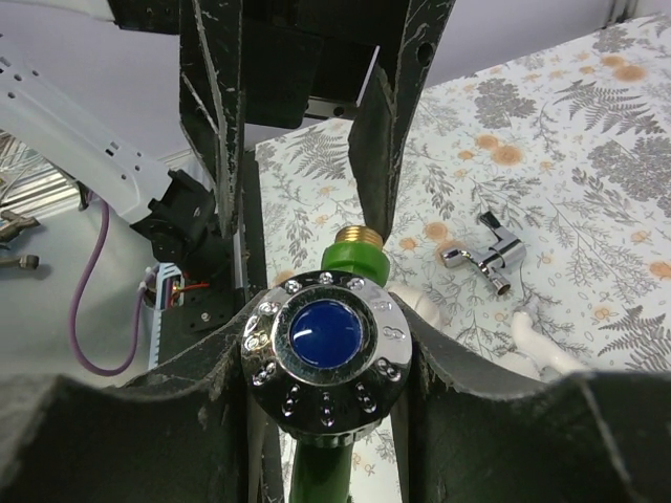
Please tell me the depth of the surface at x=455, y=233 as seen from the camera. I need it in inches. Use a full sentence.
The surface at x=455, y=233 appears at a camera distance of 20.0 inches.

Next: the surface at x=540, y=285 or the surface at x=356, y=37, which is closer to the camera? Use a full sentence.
In the depth comparison of the surface at x=540, y=285 and the surface at x=356, y=37, the closer one is the surface at x=356, y=37.

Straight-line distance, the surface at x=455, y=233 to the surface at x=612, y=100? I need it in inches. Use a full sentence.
The actual distance between the surface at x=455, y=233 and the surface at x=612, y=100 is close to 12.5 inches.

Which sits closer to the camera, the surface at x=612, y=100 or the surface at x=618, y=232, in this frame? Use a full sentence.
The nearer to the camera, of the surface at x=612, y=100 and the surface at x=618, y=232, is the surface at x=618, y=232.

